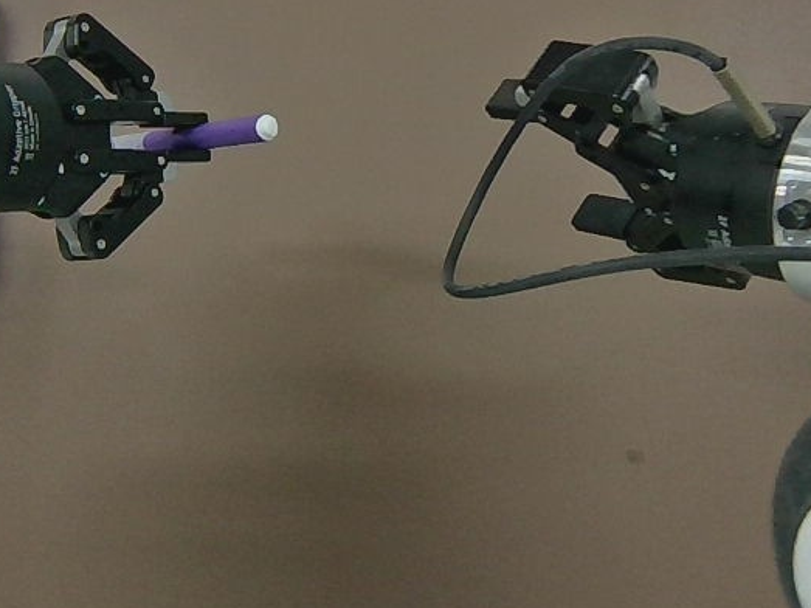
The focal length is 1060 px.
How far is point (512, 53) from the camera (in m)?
0.895
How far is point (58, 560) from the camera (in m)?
0.828
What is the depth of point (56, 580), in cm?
82.6
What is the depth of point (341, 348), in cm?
85.9
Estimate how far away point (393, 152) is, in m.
0.884
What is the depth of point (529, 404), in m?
0.857
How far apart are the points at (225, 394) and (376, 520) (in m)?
0.156
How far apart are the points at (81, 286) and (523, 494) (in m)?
0.394
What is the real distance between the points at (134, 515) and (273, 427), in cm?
12.7
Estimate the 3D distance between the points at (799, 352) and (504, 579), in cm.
29.8
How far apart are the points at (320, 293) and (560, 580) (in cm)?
29.5
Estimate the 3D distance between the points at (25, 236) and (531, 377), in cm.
42.6
